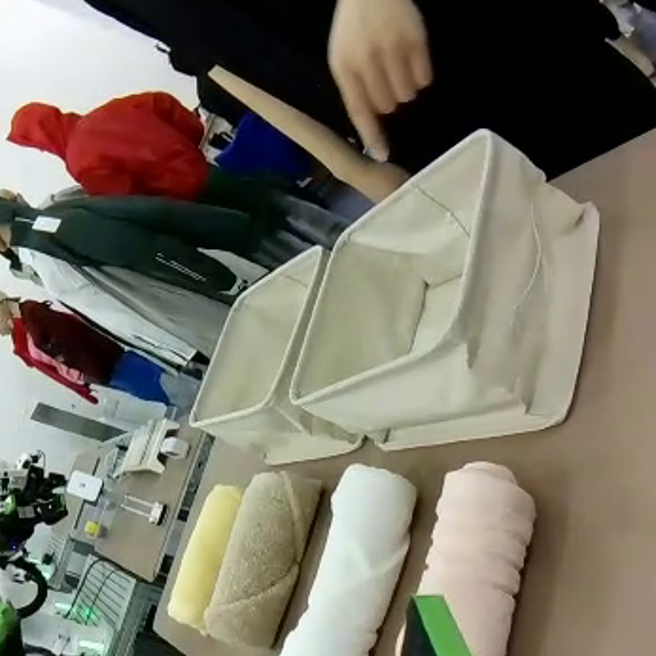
- Determine if the beige towel at x=271, y=532 sits right or left of the light pink towel at x=484, y=513 in the picture. Answer in JSON.
- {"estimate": "left"}
- Based on the image, is the beige towel at x=271, y=532 more than 5 cm across? Answer in JSON.
- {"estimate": true}
- Can you tell me if the white towel at x=326, y=655 is right or left of the light pink towel at x=484, y=513 in this shot? Answer in JSON.
- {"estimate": "left"}
- Which way, closer to the camera or farther from it, must the beige towel at x=271, y=532 be carried to arrive at the light pink towel at x=484, y=513? Answer in JSON.
- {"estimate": "closer"}
- If you start at the light pink towel at x=484, y=513 and move toward the white towel at x=326, y=655 in the picture, do you go down or up? Answer in JSON.
- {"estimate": "down"}
- Looking at the picture, is the beige towel at x=271, y=532 down or up from the white towel at x=326, y=655? Just say which. Answer in JSON.
- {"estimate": "up"}
